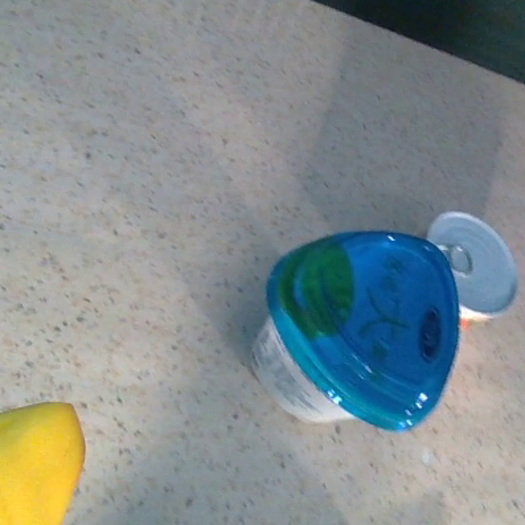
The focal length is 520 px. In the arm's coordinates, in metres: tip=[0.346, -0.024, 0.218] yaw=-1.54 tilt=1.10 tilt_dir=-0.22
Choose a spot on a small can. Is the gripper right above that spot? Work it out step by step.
Small can: at (476, 266)
Going straight down, the gripper lands at: (152, 515)
Gap right in the image ≈ 0.172 m
Gap up in the image ≈ 0.153 m
Image right, in the arm's axes = (cos(yaw), sin(yaw)) = (cos(-1.54), sin(-1.54)) = (0.031, -1.000)
Image up, in the arm's axes = (-sin(yaw), cos(yaw)) = (1.000, 0.031)
Move = gap right × image right + gap up × image up = 0.172 × (0.031, -1.000) + 0.153 × (1.000, 0.031) = (0.158, -0.167) m
Target = tip + move = (0.346, -0.024) + (0.158, -0.167) = (0.504, -0.191) m
Distance to move = √(0.158² + (-0.167)²) = 0.230 m
Lined up (within 0.02 m)? 0.230 ≥ 0.02, so no
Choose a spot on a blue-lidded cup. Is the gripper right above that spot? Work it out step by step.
Blue-lidded cup: at (361, 329)
Going straight down, the gripper lands at: (152, 515)
Gap right in the image ≈ 0.060 m
Gap up in the image ≈ 0.070 m
Image right, in the arm's axes = (cos(yaw), sin(yaw)) = (cos(-1.54), sin(-1.54)) = (0.031, -1.000)
Image up, in the arm's axes = (-sin(yaw), cos(yaw)) = (1.000, 0.031)
Move = gap right × image right + gap up × image up = 0.060 × (0.031, -1.000) + 0.070 × (1.000, 0.031) = (0.072, -0.058) m
Target = tip + move = (0.346, -0.024) + (0.072, -0.058) = (0.418, -0.082) m
Distance to move = √(0.072² + (-0.058)²) = 0.092 m
Lined up (within 0.02 m)? 0.092 ≥ 0.02, so no
